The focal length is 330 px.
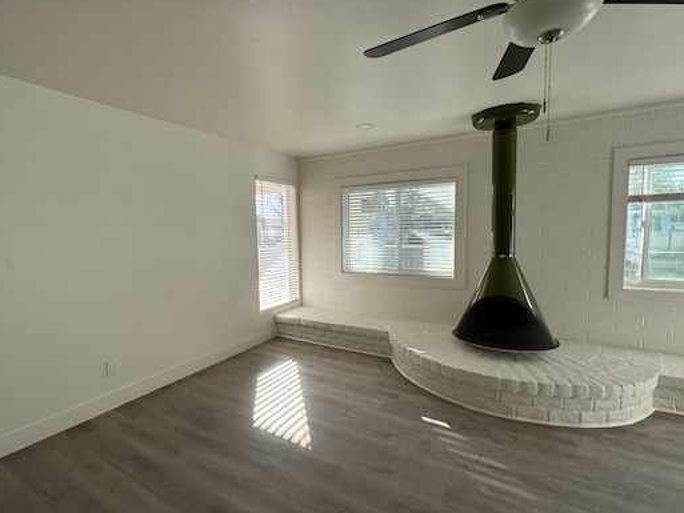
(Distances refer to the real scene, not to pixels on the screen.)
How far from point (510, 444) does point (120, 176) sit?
359 centimetres

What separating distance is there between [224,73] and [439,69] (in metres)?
1.39

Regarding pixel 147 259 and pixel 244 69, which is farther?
pixel 147 259

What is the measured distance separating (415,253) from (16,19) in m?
3.84

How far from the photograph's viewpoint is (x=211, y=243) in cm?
348

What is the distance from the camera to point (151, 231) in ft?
9.49

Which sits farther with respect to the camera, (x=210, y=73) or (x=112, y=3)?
(x=210, y=73)

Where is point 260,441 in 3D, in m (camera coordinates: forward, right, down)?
(2.26, -0.58, 1.29)

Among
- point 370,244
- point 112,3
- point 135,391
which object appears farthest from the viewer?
point 370,244

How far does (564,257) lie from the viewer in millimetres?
3511

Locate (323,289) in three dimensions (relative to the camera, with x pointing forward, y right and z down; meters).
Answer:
(4.79, -0.30, 0.48)

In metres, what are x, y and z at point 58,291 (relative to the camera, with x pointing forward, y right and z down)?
(2.27, -2.11, 0.26)

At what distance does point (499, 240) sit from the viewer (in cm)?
324

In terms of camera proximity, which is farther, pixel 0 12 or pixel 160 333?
pixel 160 333

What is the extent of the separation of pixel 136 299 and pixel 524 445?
321cm

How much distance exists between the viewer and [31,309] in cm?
213

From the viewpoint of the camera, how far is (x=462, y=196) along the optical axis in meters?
3.87

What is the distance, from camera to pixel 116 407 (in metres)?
2.62

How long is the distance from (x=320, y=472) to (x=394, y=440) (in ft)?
1.96

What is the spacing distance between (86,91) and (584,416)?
4.33 m

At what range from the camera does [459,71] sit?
2.26 metres

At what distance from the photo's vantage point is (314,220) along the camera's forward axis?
187 inches

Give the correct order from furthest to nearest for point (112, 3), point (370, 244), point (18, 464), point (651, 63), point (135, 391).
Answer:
point (370, 244) > point (135, 391) > point (651, 63) > point (18, 464) > point (112, 3)
